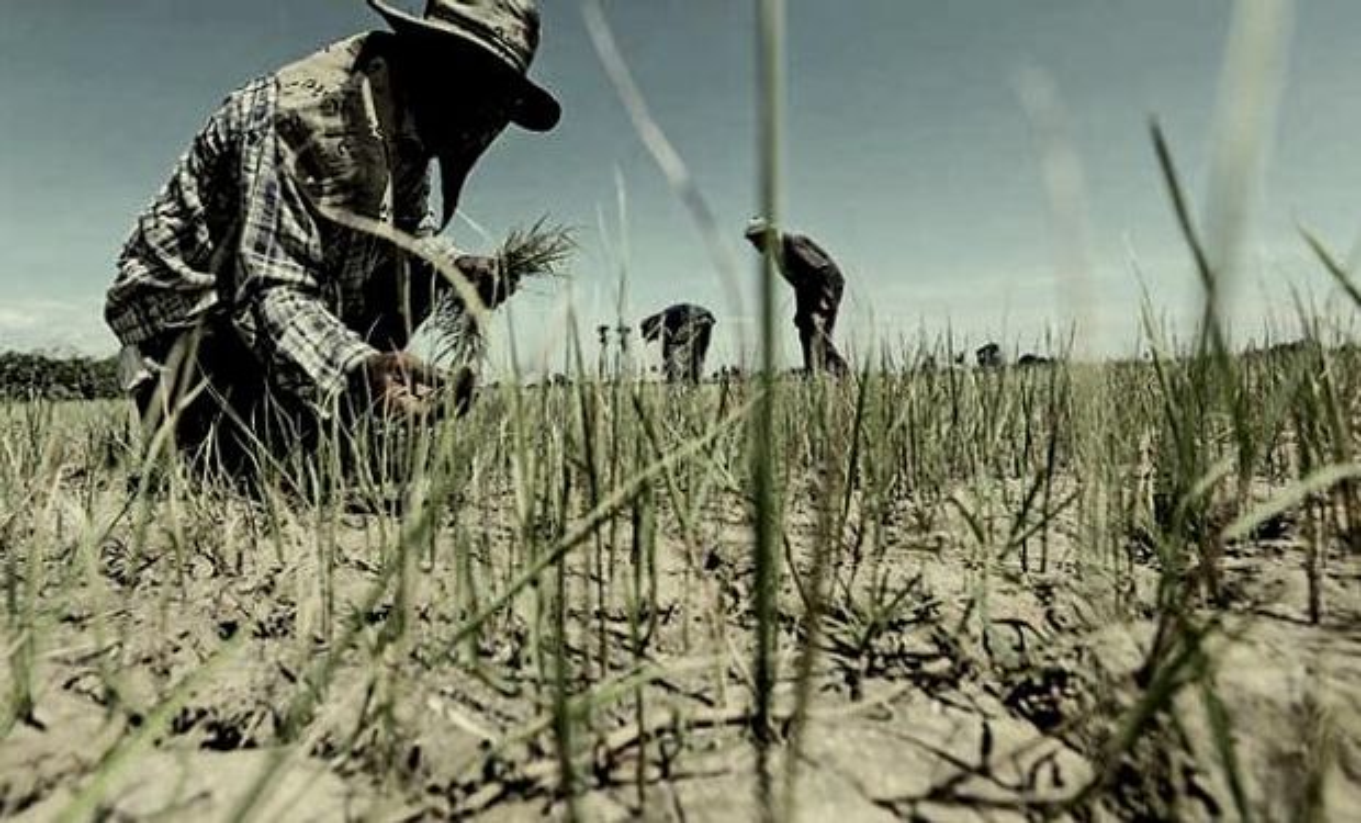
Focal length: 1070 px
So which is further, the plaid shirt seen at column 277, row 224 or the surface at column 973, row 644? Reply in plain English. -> Of the plaid shirt seen at column 277, row 224 and the surface at column 973, row 644, the more remote from the camera is the plaid shirt seen at column 277, row 224.
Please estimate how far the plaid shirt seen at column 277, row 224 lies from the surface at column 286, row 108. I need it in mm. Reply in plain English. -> The vector from the plaid shirt seen at column 277, row 224 to the surface at column 286, row 108 has a length of 227 mm.
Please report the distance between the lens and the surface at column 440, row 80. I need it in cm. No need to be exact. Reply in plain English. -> The surface at column 440, row 80 has a depth from the camera of 230 cm.
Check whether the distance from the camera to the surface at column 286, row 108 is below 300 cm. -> Yes
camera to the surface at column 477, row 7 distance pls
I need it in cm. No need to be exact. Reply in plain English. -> From the lens, the surface at column 477, row 7 is about 220 cm away.
